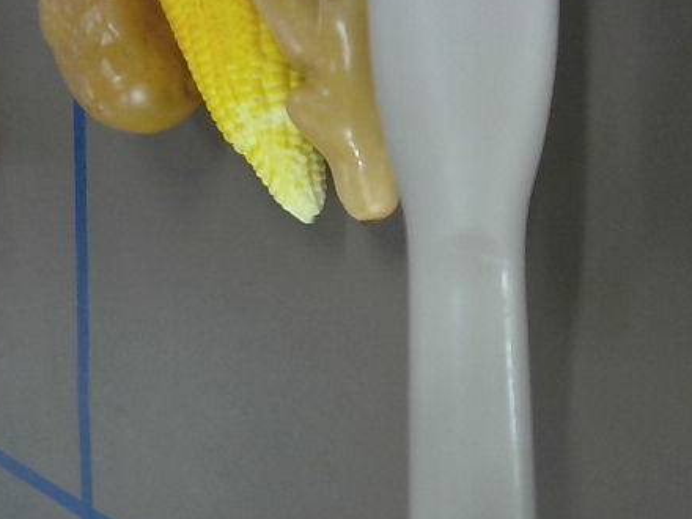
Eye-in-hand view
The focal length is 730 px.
est. distance the ginger at 315,27 to the point at 364,483 - 16.9 cm
farther target (the ginger at 315,27, the handle at 467,169) - the ginger
the point at 54,165 compared to the point at 482,33, nearer - the point at 482,33
farther from lens, the point at 582,488 or the point at 364,483 - the point at 364,483
depth of the point at 52,112 - 38.6 cm
the point at 129,404 distance to camera - 37.7 cm
